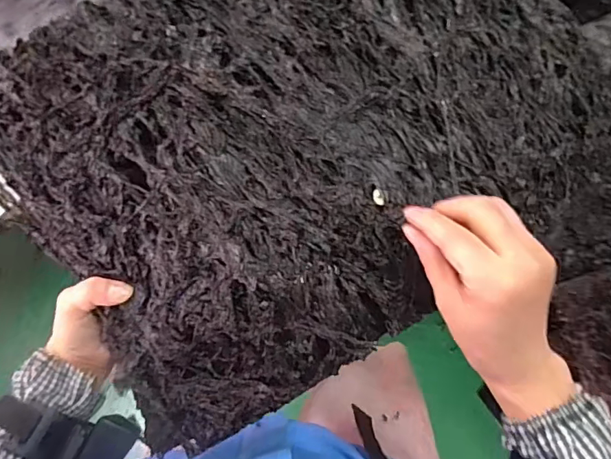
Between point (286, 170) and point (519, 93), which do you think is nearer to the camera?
point (286, 170)

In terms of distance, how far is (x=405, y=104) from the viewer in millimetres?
366

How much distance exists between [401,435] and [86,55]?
1.775ft

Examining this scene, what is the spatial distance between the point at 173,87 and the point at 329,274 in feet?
0.568

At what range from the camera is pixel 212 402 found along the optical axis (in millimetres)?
362

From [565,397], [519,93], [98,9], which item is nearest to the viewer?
[565,397]

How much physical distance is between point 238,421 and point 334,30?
0.297m

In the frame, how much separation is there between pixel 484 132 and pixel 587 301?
0.389m

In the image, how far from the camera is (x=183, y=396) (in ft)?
1.200

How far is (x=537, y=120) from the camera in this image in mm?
386

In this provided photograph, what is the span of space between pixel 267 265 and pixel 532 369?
18.1 cm

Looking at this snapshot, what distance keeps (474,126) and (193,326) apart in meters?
0.262

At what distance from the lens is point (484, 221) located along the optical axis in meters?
0.289

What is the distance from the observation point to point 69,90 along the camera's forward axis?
0.346 meters

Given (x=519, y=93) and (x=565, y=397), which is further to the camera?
(x=519, y=93)

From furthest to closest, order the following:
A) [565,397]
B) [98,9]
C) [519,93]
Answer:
[519,93] → [98,9] → [565,397]

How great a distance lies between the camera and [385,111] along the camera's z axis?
363 mm

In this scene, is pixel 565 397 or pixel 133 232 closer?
pixel 565 397

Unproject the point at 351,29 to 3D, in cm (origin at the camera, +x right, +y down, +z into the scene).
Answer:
(3.6, -15.2, 36.3)

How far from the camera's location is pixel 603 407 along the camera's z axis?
29.4 centimetres

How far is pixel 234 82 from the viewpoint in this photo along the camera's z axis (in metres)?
0.349

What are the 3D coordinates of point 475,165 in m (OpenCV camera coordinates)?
(0.132, -0.050, 0.371)

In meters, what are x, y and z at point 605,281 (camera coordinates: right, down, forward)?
(0.398, 0.068, 0.632)
